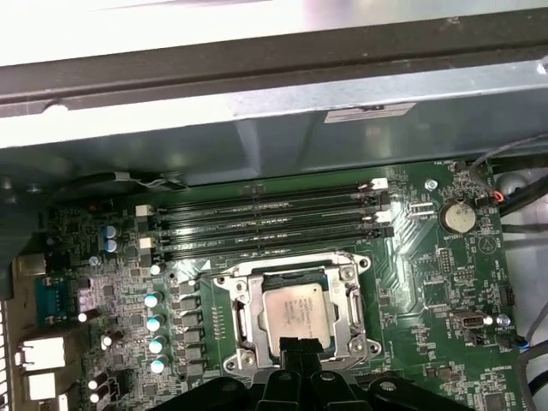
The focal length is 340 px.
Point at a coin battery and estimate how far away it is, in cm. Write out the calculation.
Location: (455, 217)
Edges: (439, 216), (476, 216)
Apparent size = 476 - 439 = 37 px
Actual size: about 2.3 cm
Distance from the camera = focal length * actual size / apparent size = 340 * 2.3 / 37 = 21.1 cm
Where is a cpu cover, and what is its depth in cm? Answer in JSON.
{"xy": [241, 301], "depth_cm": 21.9}
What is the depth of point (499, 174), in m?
0.245
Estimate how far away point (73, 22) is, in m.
0.256
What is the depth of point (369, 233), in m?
0.220
